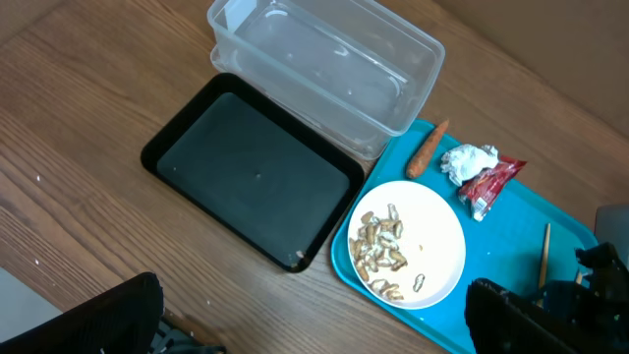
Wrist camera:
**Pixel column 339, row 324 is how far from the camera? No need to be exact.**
44 centimeters

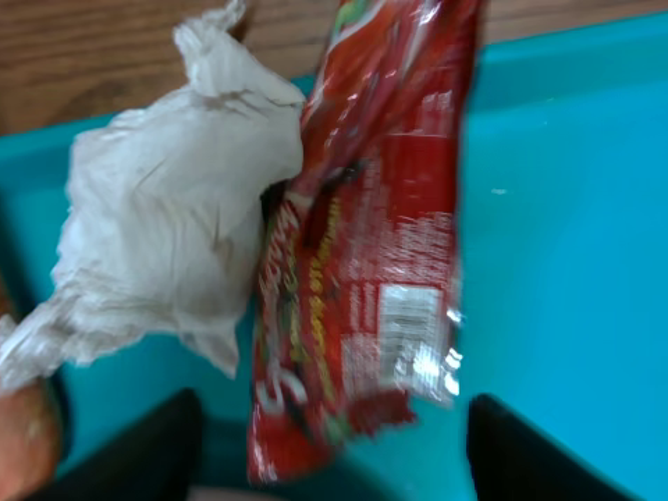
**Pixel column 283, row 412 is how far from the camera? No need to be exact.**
11 centimeters

